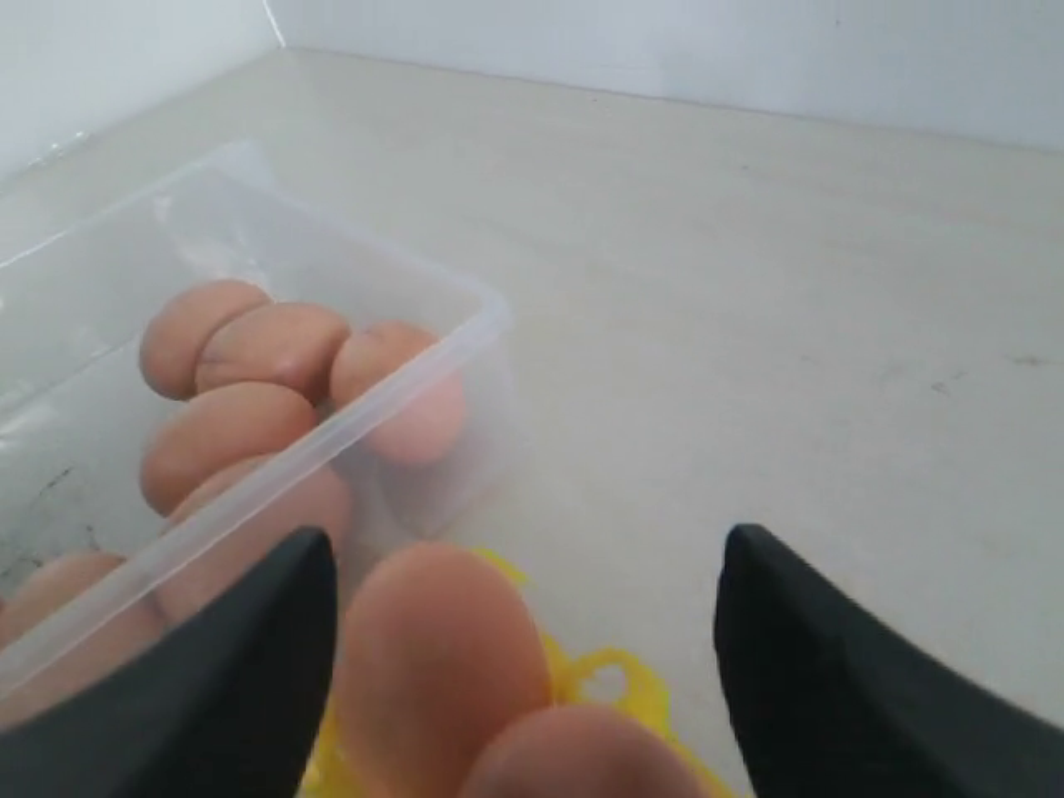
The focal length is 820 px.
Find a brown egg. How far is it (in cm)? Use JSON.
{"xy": [238, 423], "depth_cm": 25.7}
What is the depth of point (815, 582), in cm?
9.8
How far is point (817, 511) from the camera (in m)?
0.225
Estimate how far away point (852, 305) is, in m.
0.288
